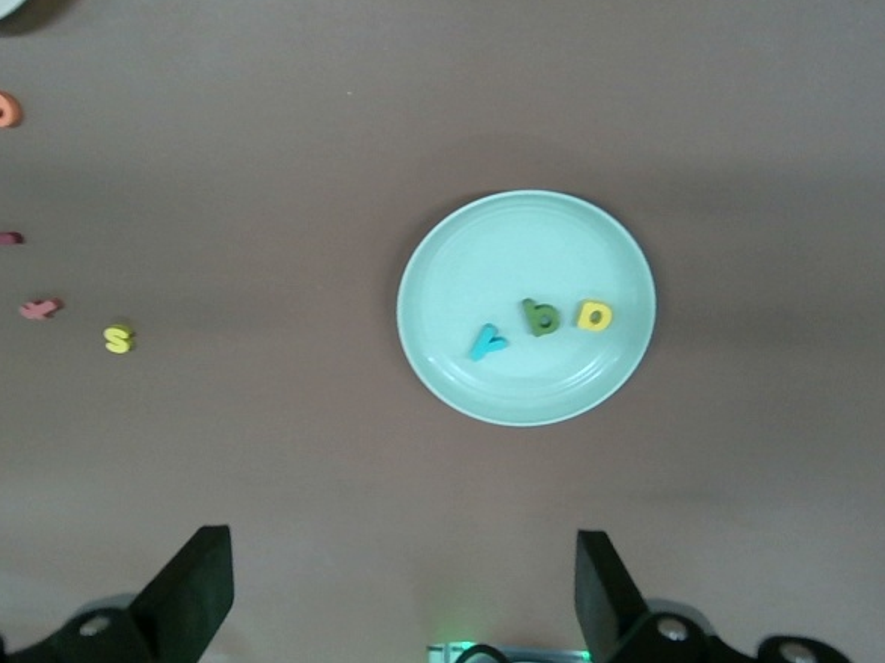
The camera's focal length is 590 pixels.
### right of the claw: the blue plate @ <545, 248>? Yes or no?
Yes

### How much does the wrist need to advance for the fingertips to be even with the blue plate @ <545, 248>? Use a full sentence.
Measured along the approach axis, the fingertips are short of the blue plate @ <545, 248> by 29.5 cm.

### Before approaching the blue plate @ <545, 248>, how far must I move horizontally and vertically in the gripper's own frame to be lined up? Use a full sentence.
To line the gripper up with the blue plate @ <545, 248> in its own frame, it should move 8.9 cm right and 8.9 cm up.

